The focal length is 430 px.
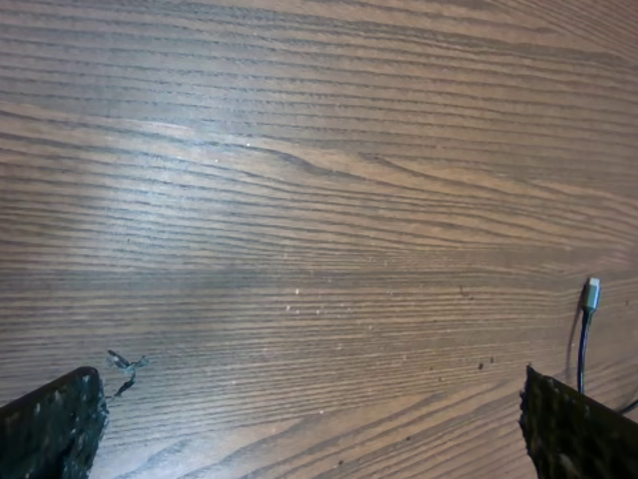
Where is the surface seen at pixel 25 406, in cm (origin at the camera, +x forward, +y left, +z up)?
(7.2, 4.9, -2.8)

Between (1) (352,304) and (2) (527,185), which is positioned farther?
(2) (527,185)

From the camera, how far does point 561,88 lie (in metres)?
0.35

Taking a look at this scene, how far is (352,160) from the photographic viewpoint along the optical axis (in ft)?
0.87

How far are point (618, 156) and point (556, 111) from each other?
0.10 metres

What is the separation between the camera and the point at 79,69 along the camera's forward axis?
0.636 ft

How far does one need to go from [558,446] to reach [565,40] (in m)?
0.37

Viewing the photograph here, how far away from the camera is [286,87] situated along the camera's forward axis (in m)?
0.24

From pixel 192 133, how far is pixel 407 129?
0.454 feet

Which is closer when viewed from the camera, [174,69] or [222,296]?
[174,69]

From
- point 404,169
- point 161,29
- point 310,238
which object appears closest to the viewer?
point 161,29

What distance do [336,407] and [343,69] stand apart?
20.9cm

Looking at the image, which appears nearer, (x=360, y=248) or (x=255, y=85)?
(x=255, y=85)

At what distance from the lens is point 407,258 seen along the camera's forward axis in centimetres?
29.1

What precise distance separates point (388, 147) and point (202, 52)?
124 millimetres

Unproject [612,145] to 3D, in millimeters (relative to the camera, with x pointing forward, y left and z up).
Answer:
(391, -268, 85)

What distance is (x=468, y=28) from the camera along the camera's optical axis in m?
0.30

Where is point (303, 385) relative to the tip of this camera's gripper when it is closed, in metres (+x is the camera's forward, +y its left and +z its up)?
(0.168, 0.008, -0.055)

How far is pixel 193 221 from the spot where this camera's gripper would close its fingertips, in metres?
0.15

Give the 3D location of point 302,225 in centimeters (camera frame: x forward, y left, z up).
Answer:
(25.3, 1.0, 0.8)

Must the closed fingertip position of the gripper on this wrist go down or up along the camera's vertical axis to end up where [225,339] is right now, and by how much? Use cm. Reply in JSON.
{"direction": "down", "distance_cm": 2.1}

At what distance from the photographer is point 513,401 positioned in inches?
14.10

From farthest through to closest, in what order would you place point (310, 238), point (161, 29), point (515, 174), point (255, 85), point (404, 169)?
point (515, 174)
point (404, 169)
point (310, 238)
point (255, 85)
point (161, 29)

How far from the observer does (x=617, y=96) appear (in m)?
0.39

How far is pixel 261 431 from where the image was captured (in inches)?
9.93

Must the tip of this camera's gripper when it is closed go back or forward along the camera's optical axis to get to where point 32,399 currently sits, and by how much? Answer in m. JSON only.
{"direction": "back", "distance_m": 0.021}

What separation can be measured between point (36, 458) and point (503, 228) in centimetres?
32.5
